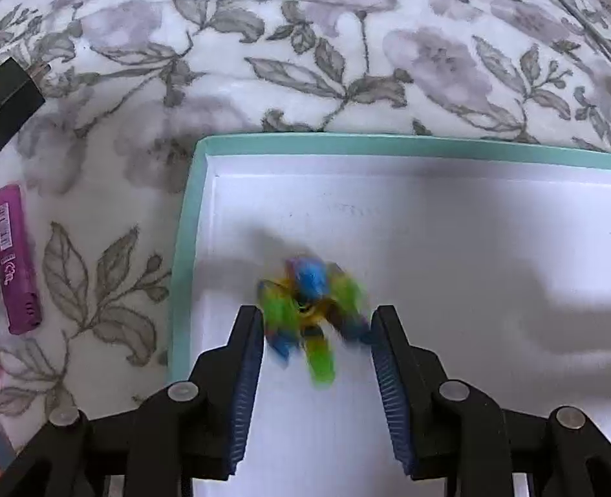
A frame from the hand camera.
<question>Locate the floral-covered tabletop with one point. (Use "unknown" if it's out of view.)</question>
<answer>316,63</answer>
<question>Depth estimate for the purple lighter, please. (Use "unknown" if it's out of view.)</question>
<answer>Maybe 15.9 cm.</answer>
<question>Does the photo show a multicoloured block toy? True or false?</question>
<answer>True</answer>
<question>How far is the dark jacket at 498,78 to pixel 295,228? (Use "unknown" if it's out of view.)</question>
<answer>unknown</answer>
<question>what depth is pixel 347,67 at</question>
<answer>Looks like 21.4 cm.</answer>
